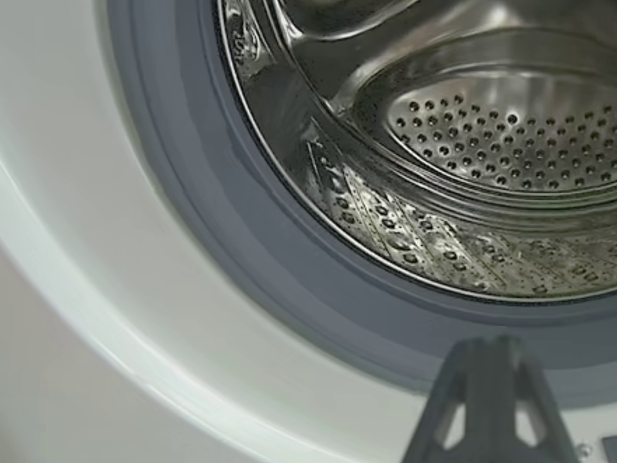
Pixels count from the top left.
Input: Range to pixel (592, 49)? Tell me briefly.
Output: 0.678 m, roughly.
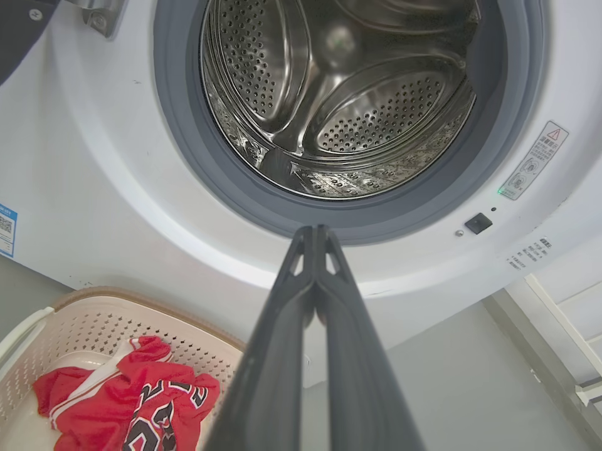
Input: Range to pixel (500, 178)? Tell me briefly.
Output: 0.305 m, roughly.
